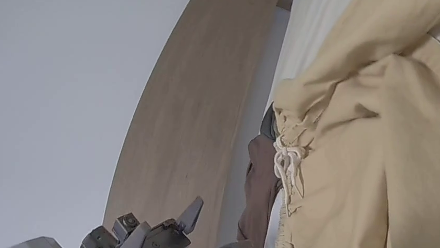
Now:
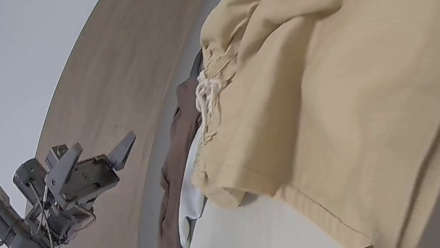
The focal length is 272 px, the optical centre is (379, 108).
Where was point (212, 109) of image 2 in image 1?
[294, 181]
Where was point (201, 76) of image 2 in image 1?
[278, 143]
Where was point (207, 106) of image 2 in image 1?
[288, 177]
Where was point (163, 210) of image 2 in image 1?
out of view
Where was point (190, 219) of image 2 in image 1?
out of view
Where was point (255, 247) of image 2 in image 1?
out of view
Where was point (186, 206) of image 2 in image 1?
out of view
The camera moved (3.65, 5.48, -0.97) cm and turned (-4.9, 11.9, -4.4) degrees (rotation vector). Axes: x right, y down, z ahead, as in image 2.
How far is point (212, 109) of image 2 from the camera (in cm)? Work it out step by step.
Match in image 1: (294, 181)
Lens distortion: too large to triangulate
Depth by eye ≈ 34.5 cm
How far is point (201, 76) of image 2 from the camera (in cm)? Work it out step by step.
Match in image 1: (278, 143)
Lens distortion: too large to triangulate
Depth by eye ≈ 37.2 cm
